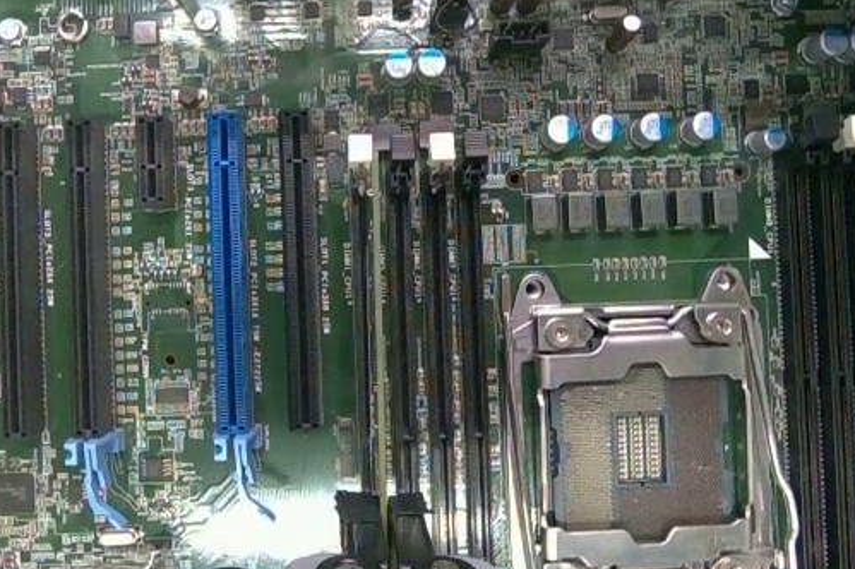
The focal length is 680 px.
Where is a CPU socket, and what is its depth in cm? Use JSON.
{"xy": [657, 461], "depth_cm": 19.2}
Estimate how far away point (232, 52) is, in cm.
19.9
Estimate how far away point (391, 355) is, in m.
0.195
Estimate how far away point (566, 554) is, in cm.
19.0
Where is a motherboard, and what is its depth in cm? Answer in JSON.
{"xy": [251, 256], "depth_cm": 19.8}
